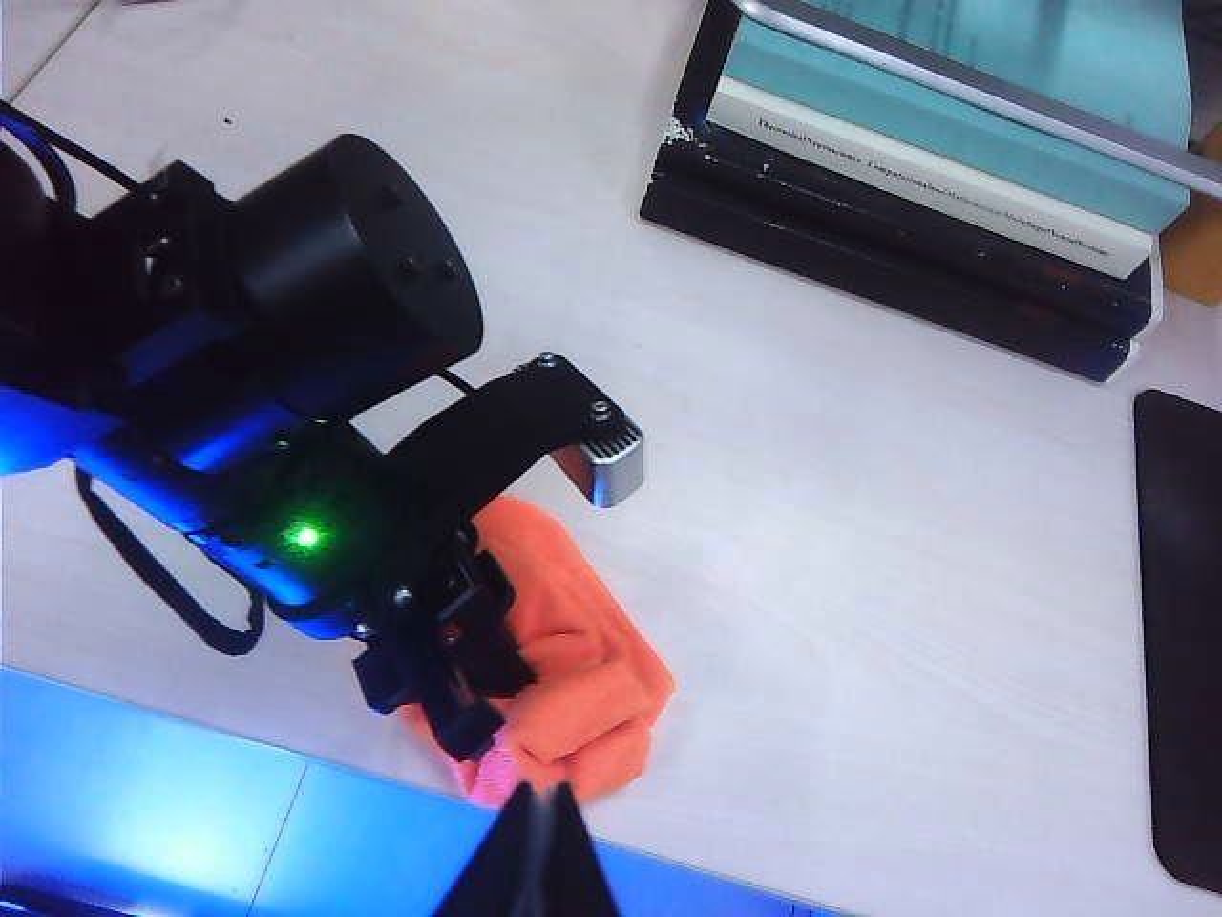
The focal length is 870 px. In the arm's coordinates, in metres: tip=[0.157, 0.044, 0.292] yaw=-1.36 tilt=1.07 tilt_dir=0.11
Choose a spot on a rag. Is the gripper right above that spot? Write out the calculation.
Rag: at (575, 667)
Going straight down, the gripper lands at: (463, 895)
Offset right in the picture ≈ 0.035 m
Offset up in the picture ≈ 0.082 m
Picture right, in the arm's axes = (cos(yaw), sin(yaw)) = (cos(-1.36), sin(-1.36)) = (0.209, -0.978)
Picture up, in the arm's axes = (-sin(yaw), cos(yaw)) = (0.978, 0.209)
Move = offset right · picture right + offset up · picture up = 0.035 · (0.209, -0.978) + 0.082 · (0.978, 0.209) = (0.088, -0.017) m
Goal = tip + move = (0.157, 0.044) + (0.088, -0.017) = (0.245, 0.027) m
Length of the move = √(0.088² + (-0.017)²) = 0.090 m
Lined up (within 0.02 m)? 0.090 ≥ 0.02, so no
